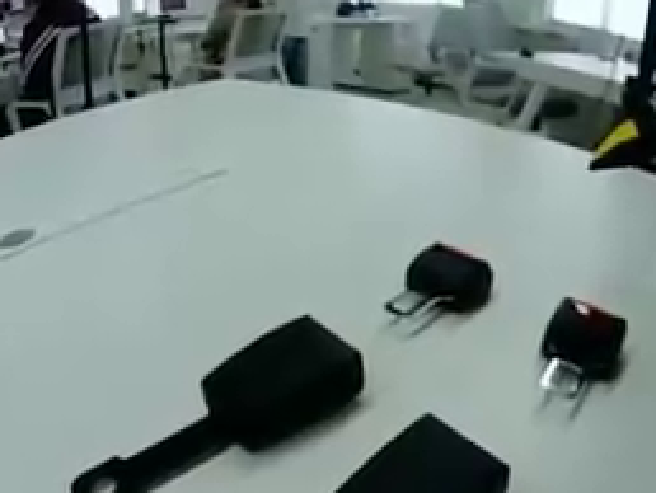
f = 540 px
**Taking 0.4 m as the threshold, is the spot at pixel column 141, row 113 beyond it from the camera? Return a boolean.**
true

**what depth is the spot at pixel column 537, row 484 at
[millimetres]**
228 mm

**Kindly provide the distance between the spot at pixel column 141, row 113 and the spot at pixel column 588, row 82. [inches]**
68.4 in

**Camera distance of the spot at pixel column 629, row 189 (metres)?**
0.593 m

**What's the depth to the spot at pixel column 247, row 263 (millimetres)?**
415 mm

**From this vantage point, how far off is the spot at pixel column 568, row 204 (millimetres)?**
536 mm

